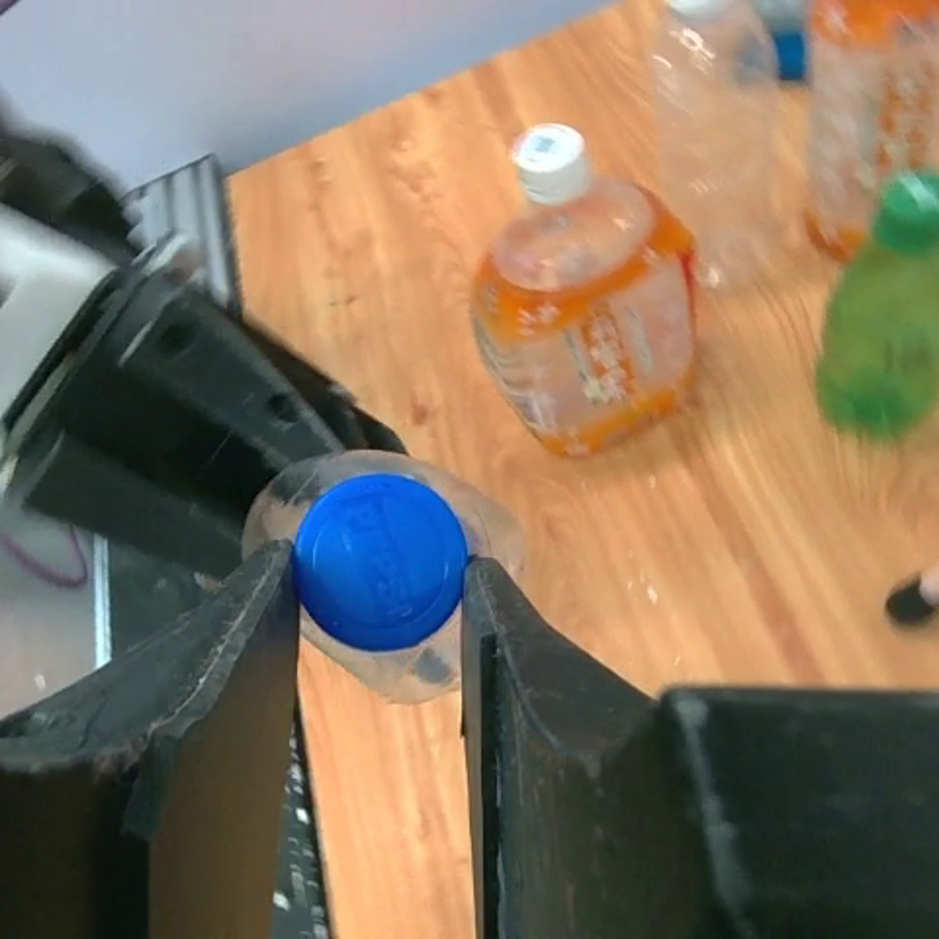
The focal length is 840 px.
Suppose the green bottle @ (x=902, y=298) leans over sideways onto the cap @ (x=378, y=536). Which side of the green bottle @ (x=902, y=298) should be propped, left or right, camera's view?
left
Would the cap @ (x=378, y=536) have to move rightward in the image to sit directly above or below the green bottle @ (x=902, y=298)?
yes
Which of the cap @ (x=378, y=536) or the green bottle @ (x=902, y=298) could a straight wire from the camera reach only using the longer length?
the green bottle
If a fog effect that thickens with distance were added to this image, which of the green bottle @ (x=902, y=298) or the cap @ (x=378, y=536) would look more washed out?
the green bottle
